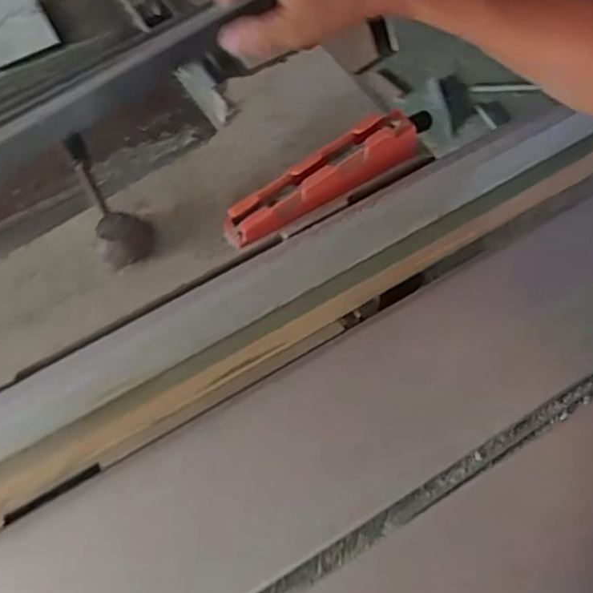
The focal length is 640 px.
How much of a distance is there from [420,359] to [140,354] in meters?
0.240

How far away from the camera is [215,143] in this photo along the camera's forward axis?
0.611 meters

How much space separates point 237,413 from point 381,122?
0.929 feet

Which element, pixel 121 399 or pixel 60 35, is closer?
pixel 121 399

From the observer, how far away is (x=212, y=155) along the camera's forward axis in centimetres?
59.9

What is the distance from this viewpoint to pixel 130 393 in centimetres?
50.3

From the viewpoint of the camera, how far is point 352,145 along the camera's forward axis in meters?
0.557

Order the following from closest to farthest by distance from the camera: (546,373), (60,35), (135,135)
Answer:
1. (546,373)
2. (135,135)
3. (60,35)

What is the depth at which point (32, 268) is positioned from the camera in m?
0.552

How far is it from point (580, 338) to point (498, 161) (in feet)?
0.567

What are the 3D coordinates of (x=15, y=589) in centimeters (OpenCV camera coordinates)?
(-20.8, 21.7, 47.0)

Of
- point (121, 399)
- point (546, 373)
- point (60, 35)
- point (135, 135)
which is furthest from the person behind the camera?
point (60, 35)

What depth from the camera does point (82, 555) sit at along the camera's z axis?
0.480 meters

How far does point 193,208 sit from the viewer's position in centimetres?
58.0

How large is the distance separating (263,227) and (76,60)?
0.366 meters

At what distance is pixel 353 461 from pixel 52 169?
1.430 ft

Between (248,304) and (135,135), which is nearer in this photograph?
(248,304)

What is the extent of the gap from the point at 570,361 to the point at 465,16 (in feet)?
1.041

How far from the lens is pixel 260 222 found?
543 millimetres

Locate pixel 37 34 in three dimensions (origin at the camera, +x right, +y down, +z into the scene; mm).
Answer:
(-311, -315, 762)

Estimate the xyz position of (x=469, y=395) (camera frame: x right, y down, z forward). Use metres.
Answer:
(0.151, 0.086, 0.555)

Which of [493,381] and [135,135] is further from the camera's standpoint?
[135,135]

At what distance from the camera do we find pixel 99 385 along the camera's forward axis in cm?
49.3
